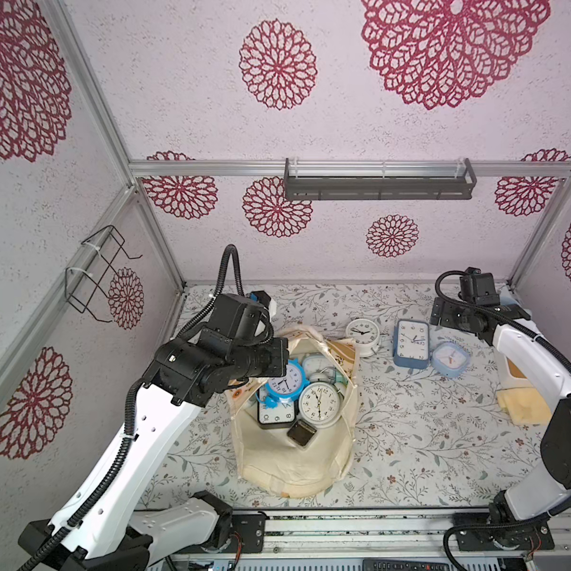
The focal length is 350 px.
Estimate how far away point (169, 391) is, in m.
0.416
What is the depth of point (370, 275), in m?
1.267
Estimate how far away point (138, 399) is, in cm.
41.8
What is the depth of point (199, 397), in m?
0.435
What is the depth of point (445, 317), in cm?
81.8
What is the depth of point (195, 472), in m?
0.838
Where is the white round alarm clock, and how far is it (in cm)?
(364, 332), 104.4 cm
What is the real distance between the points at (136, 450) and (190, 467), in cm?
51.1
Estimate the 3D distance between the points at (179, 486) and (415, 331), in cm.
74.1
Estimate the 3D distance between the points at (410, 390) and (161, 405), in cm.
70.3
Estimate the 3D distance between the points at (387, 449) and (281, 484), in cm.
27.2
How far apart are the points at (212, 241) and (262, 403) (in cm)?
56.5
